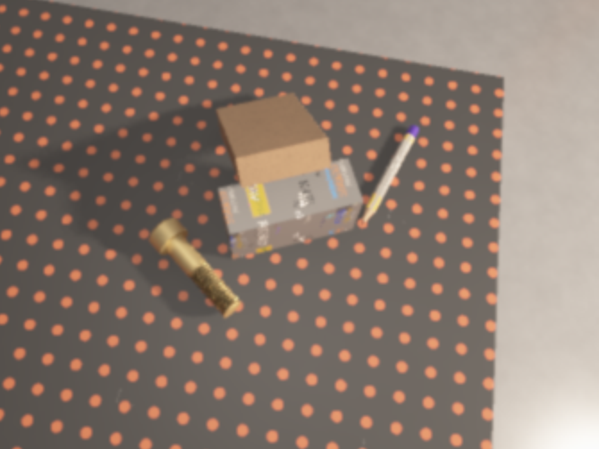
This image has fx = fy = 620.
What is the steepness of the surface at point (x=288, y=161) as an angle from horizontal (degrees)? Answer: 52°
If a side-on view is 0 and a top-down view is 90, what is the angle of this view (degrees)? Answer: 69°
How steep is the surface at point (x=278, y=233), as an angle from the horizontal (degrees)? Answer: 90°
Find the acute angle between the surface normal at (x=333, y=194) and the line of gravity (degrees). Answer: 0°
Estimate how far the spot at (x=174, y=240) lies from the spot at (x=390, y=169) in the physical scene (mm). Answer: 215 mm
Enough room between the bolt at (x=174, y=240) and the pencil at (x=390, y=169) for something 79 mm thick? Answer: Yes
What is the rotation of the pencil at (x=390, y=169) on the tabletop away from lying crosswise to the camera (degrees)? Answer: 61°
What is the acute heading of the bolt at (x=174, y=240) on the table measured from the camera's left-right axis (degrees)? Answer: 47°
